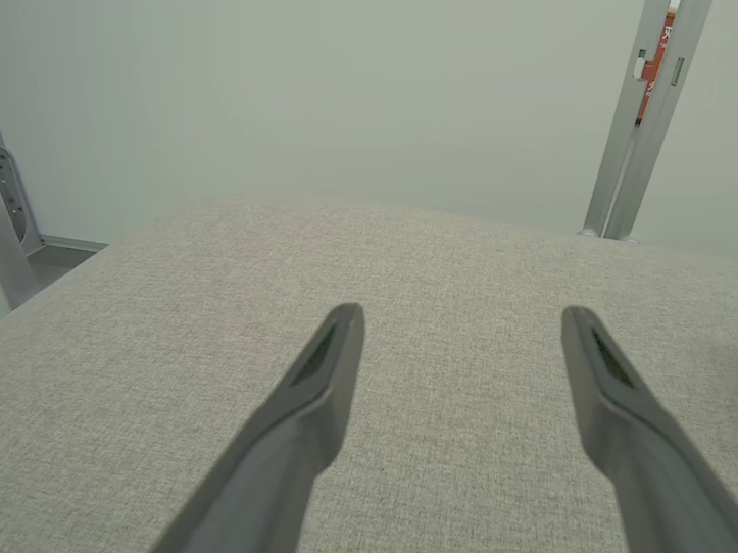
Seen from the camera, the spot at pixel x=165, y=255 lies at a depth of 398 millimeters.
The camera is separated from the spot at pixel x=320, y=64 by 737 millimeters.
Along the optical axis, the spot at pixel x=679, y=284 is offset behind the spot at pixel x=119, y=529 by 150 millimeters.
